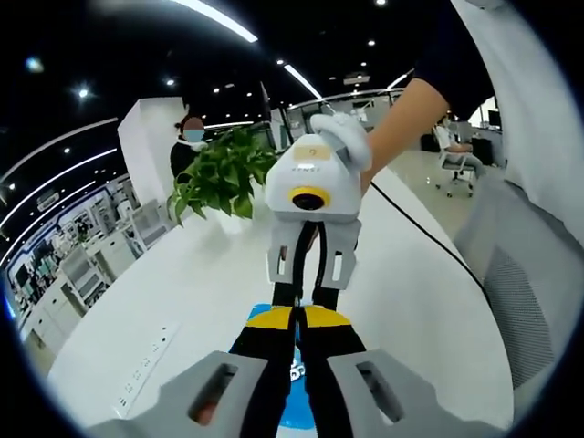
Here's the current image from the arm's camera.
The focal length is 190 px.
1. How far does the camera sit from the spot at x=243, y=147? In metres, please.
0.562 m
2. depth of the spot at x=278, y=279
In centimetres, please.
16.3 cm
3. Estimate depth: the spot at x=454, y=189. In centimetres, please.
216.7 cm
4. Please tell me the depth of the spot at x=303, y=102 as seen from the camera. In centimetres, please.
490.1 cm
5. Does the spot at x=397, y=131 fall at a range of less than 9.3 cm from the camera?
No
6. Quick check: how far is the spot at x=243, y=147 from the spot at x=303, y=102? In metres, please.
5.407 m
